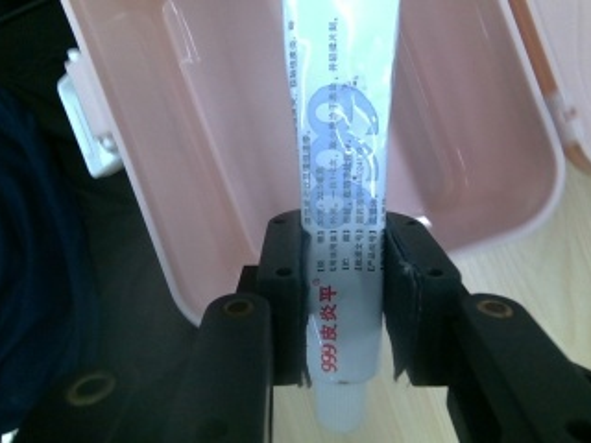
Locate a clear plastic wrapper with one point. The camera can't see the clear plastic wrapper from here.
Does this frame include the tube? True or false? true
